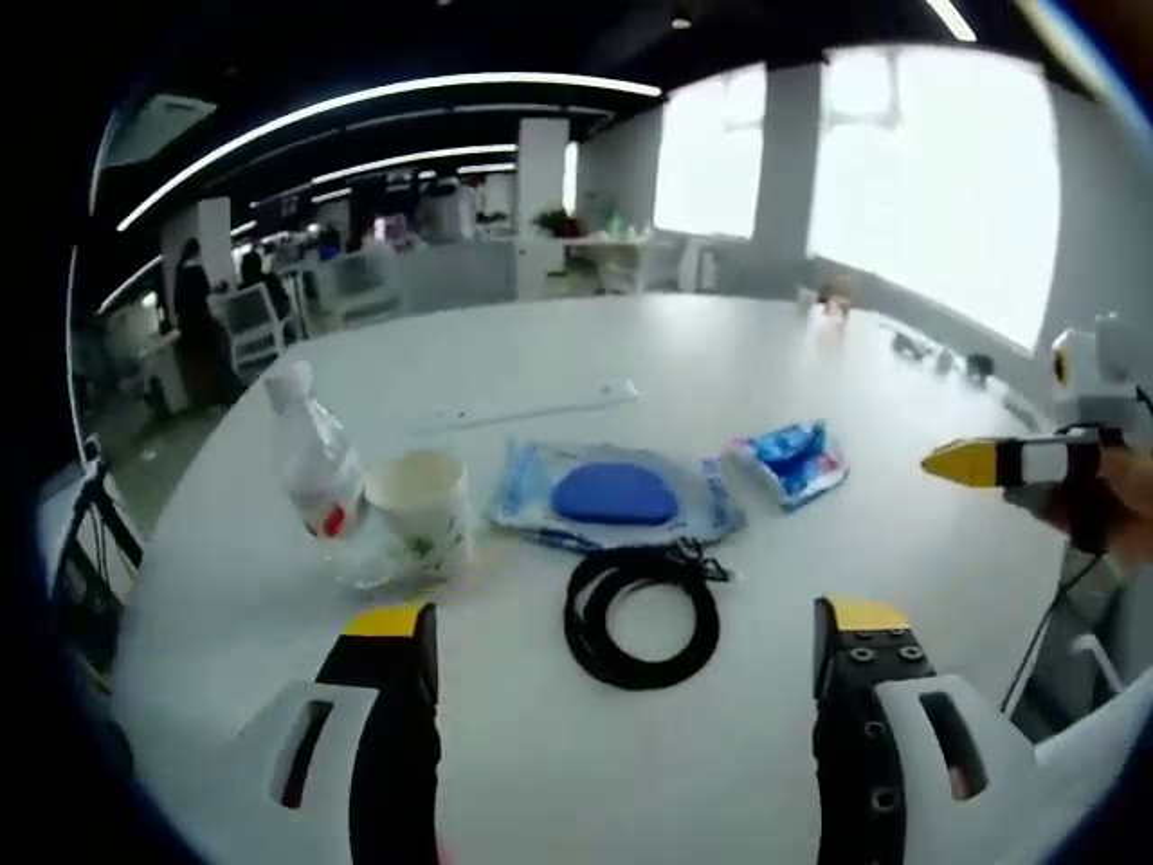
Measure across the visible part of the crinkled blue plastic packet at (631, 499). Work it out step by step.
Real size ≈ 20.9 cm
Edges: (495, 492), (738, 506)
Apparent size = √((738 − 495)² + (506 − 492)²) = 243 px
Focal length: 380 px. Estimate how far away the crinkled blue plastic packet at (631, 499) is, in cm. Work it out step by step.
Depth = focal length × real size ÷ apparent size = 380 × 20.9 ÷ 243 = 32.7 cm
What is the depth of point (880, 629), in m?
0.077
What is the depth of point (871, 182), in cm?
155.2
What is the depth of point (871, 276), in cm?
181.1
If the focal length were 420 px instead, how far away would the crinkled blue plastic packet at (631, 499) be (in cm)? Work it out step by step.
Depth = focal length × real size ÷ apparent size = 420 × 20.9 ÷ 243 = 36.1 cm
